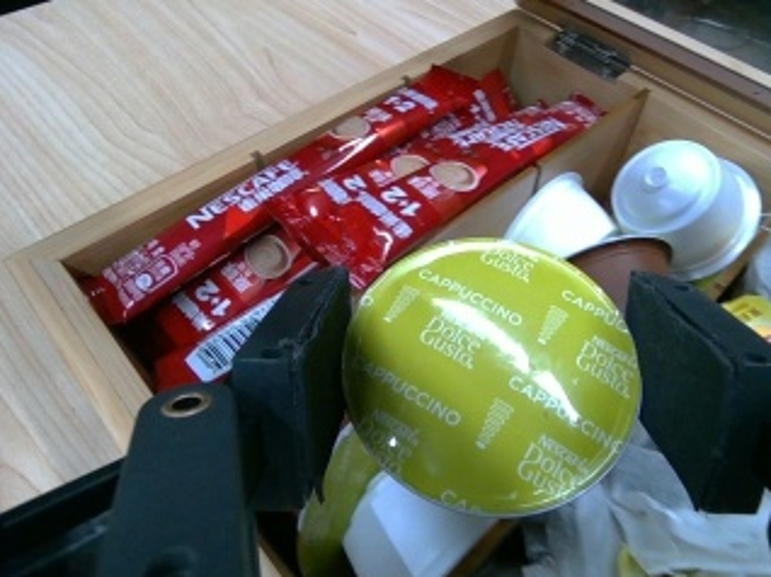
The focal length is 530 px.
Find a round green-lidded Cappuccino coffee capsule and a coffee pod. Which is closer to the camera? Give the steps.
Round green-lidded Cappuccino coffee capsule: at (490, 364), depth ≈ 7.9 cm
Coffee pod: at (682, 192), depth ≈ 17.7 cm
Compare the depths: 7.9 < 17.7
Closer: round green-lidded Cappuccino coffee capsule
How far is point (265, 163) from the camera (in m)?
0.183
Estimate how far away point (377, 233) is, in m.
0.152
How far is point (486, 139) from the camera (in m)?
0.191
